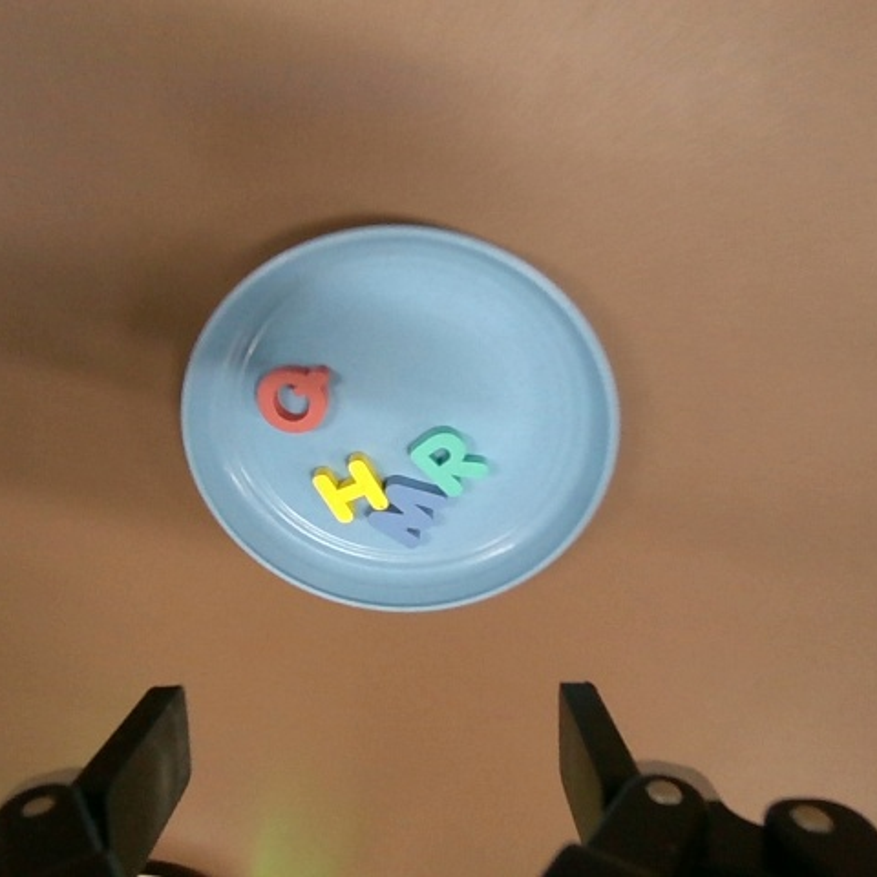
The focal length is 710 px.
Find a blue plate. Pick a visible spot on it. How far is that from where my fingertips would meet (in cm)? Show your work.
Where the fingertips would meet: at (374, 698), depth ≈ 16.4 cm
Blue plate: at (435, 329), depth ≈ 31.6 cm
Ahead = object depth − fingertip depth = 31.6 − 16.4 = 15.2 cm
Right of the fingertips ≈ 1.7 cm
Down from the fingertips ≈ -10.9 cm
Total distance = √(ahead² + right² + down²) = √(15.2² + 1.7² + (-10.9)²) = 18.8 cm
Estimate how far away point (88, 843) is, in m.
0.094
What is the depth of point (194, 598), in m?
0.402
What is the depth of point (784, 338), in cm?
31.7
